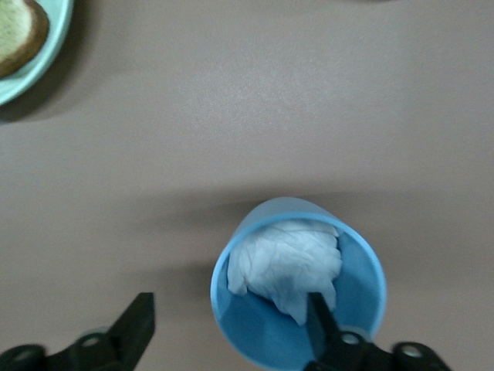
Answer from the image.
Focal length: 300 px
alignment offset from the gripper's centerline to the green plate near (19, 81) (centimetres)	14.2 to the left, 13.0 up
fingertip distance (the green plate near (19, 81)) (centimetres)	19.7
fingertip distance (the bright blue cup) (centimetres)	3.8
